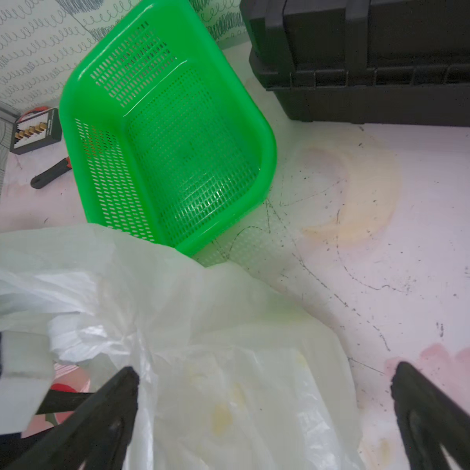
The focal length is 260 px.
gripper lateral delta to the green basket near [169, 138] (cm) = left 16
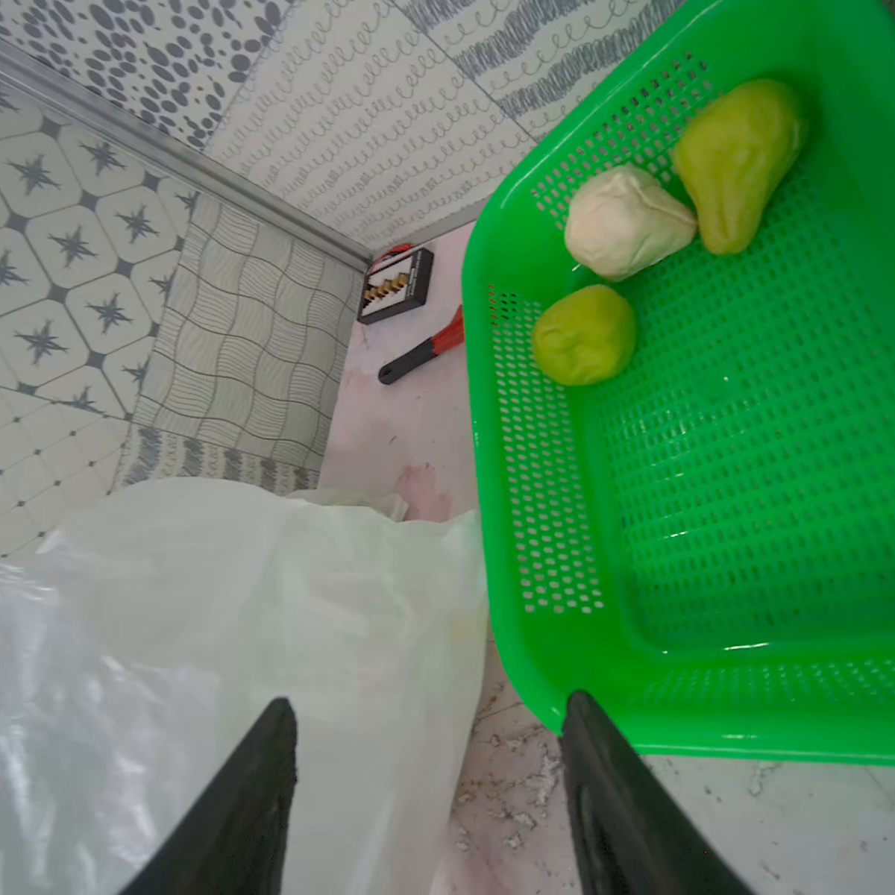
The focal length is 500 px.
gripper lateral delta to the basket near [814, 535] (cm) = right 21
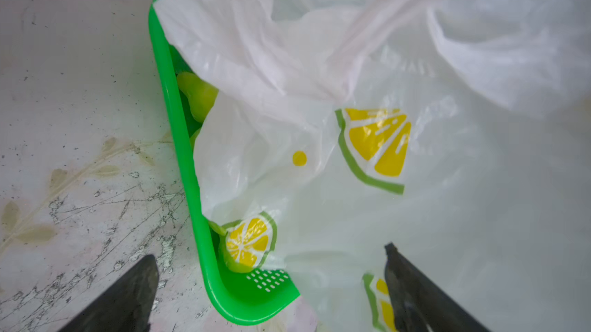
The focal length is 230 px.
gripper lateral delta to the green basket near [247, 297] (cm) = left 3
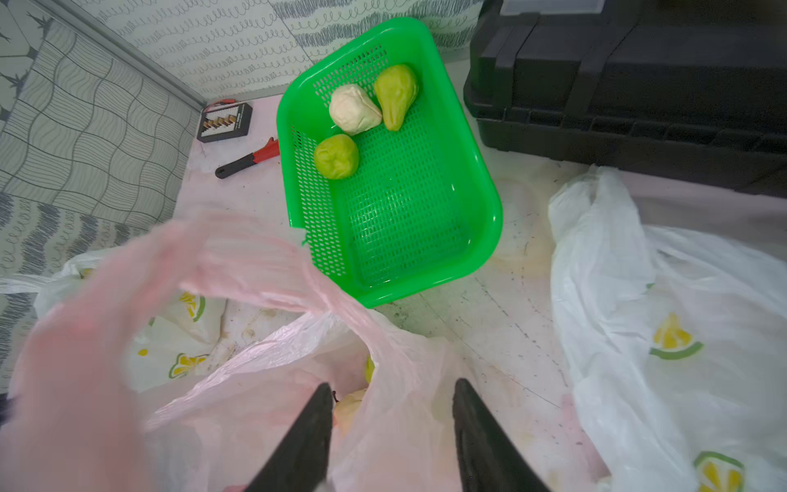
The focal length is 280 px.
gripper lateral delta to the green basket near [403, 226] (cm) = right 2
